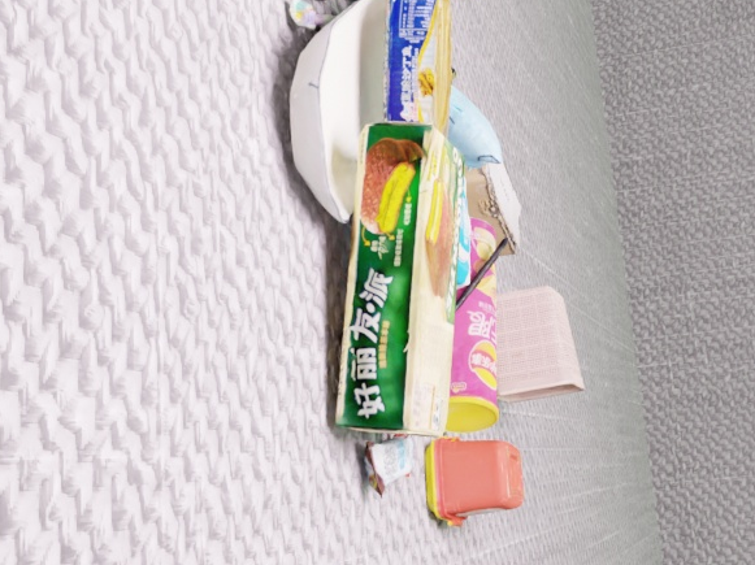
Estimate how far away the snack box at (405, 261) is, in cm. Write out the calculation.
Edges: (411, 124), (389, 436)
True size across the view ≈ 25.2 cm
Size in the image = √((411 - 389)² + (436 - 124)²) = 313 px
Focal length ≈ 1190 px
Distance from the camera = focal length × true size / size in the image = 1190 × 25.2 / 313 = 95.8 cm
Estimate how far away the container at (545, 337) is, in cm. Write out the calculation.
Edges: (540, 286), (539, 397)
True size across the view ≈ 12.3 cm
Size in the image = √((540 - 539)² + (397 - 286)²) = 111 px
Distance from the camera = focal length × true size / size in the image = 1190 × 12.3 / 111 = 131.9 cm
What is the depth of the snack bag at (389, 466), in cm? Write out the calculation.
Edges: (382, 441), (382, 495)
True size across the view ≈ 4.5 cm
Size in the image = 495 - 441 = 54 px
Distance from the camera = focal length × true size / size in the image = 1190 × 4.5 / 54 = 99.2 cm
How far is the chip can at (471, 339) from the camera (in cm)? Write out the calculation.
Edges: (488, 222), (471, 433)
True size across the view ≈ 21.4 cm
Size in the image = √((488 - 471)² + (433 - 222)²) = 212 px
Distance from the camera = focal length × true size / size in the image = 1190 × 21.4 / 212 = 120.1 cm
